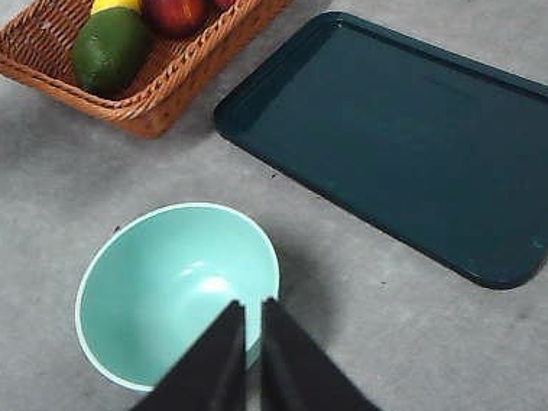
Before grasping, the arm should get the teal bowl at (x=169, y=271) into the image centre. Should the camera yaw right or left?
left
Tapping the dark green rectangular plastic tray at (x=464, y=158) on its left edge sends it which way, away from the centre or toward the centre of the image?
away from the centre
